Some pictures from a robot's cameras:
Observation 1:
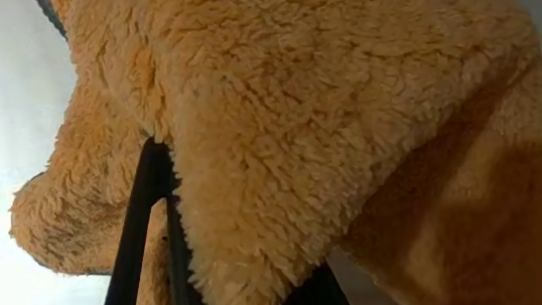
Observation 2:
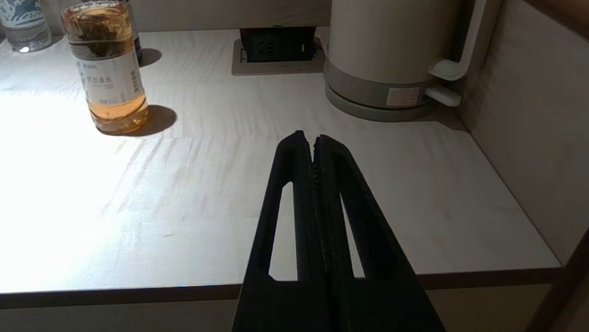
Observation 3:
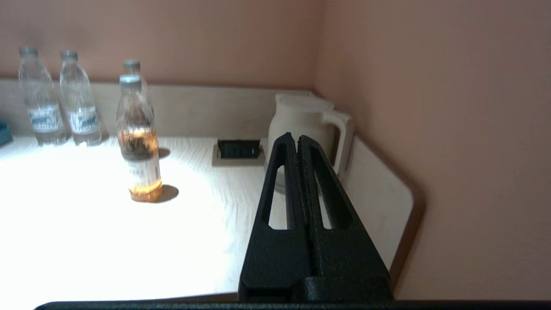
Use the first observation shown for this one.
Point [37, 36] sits 30 cm from the camera.
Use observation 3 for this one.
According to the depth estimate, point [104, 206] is 52 cm from the camera.
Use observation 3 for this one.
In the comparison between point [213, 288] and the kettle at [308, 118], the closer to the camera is point [213, 288].
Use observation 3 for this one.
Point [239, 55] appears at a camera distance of 75 cm.
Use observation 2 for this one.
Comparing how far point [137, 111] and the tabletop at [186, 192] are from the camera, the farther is point [137, 111].
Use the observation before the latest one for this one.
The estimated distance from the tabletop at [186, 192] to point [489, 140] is 30 cm.
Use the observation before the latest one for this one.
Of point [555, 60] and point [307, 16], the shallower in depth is point [555, 60].
